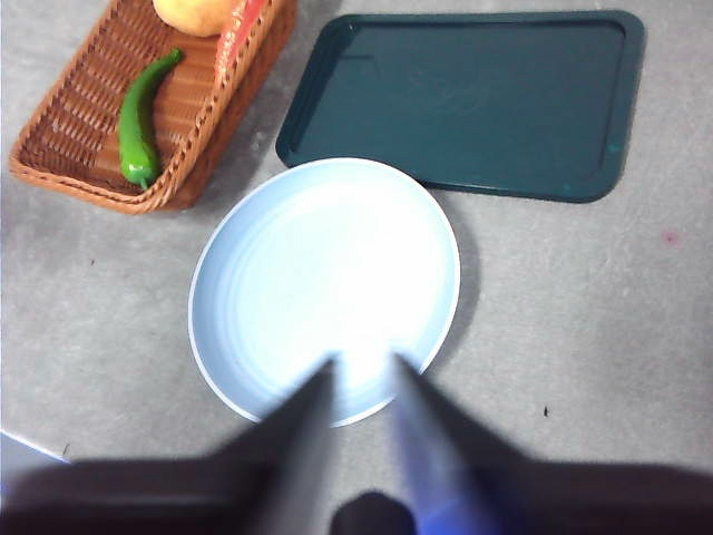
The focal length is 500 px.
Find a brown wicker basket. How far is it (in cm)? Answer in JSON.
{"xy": [65, 151], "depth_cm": 47.3}
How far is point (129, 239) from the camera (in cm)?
44.5
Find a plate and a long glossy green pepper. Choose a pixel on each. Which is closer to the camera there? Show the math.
Plate: at (332, 262), depth ≈ 37.7 cm
Long glossy green pepper: at (137, 139), depth ≈ 43.0 cm
Compare the depths: 37.7 < 43.0
Closer to the camera: plate
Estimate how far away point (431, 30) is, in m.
0.429
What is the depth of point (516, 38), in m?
0.400
